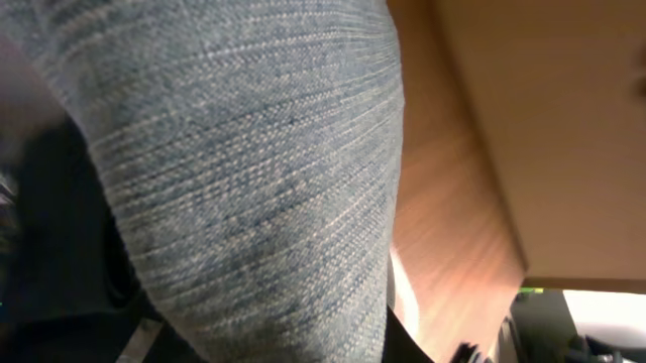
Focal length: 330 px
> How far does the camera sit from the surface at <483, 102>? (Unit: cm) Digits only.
69.7
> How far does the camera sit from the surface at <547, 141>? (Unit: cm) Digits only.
67.0
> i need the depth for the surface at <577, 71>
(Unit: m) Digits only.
0.584
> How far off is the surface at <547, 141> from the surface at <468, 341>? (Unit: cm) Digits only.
43.5
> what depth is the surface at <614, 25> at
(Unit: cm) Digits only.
53.0
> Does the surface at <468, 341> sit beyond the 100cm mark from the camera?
nope
